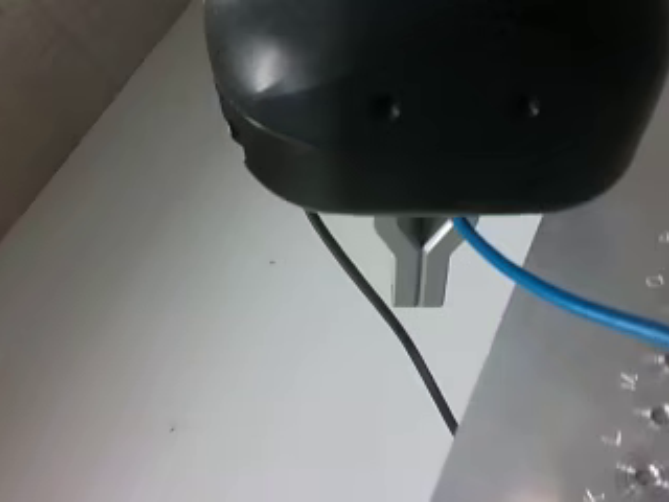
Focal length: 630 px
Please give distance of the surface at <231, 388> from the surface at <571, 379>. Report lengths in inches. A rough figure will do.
Around 44 inches.
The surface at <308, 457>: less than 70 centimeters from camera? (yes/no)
No.
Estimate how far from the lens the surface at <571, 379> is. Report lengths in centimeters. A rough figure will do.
Around 21 centimeters.
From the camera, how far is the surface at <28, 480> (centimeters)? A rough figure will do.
Around 138 centimeters.
